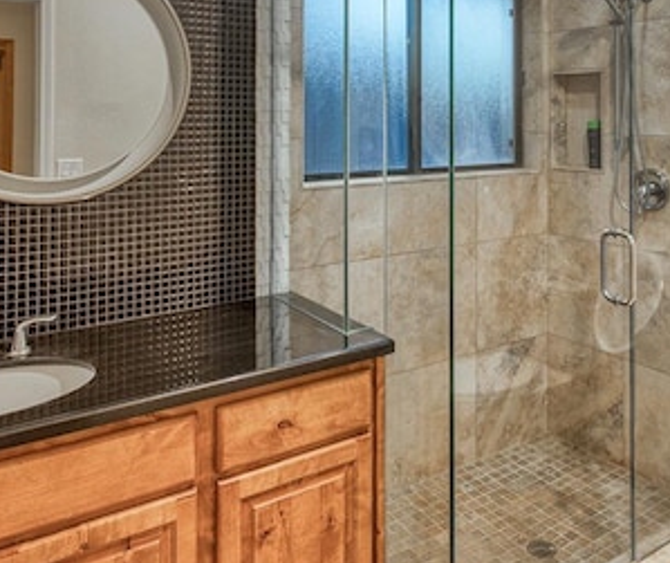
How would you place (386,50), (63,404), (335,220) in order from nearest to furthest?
(63,404) → (386,50) → (335,220)

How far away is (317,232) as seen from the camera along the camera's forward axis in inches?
95.6

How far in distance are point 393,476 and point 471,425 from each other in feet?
1.25

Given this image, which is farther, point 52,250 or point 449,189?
point 52,250

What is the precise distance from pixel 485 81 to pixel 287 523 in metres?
1.40

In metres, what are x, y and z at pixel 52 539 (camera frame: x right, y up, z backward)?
(-0.52, -0.49, -1.56)

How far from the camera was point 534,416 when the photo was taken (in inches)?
104

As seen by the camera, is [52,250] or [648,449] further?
[648,449]

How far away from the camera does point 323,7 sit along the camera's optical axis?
220cm

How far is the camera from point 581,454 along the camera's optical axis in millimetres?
2664

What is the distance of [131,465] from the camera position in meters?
1.63

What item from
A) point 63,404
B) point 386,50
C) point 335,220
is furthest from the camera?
point 335,220

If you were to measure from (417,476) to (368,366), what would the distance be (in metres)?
0.38

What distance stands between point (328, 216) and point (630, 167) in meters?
1.05

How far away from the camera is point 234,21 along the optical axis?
229 centimetres

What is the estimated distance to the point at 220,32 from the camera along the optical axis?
2275 mm

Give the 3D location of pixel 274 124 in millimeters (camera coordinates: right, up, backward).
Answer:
(-178, 496, -2376)

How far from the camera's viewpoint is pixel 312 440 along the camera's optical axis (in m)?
1.84

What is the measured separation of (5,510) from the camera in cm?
151

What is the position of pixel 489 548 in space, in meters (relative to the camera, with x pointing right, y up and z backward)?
(0.48, -0.81, -2.28)

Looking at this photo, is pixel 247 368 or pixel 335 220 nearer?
pixel 247 368

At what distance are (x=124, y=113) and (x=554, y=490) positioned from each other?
1.85 meters

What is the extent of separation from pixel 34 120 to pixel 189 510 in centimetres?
107
